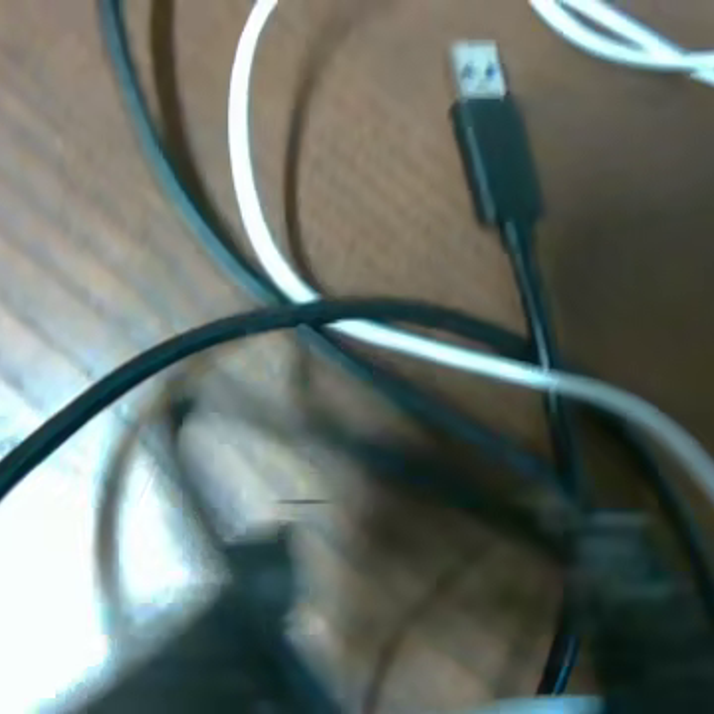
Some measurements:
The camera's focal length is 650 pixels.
grip width for the black USB plug located at column 490, row 135 = 1.6cm.
the black USB plug located at column 490, row 135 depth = 14.5cm.
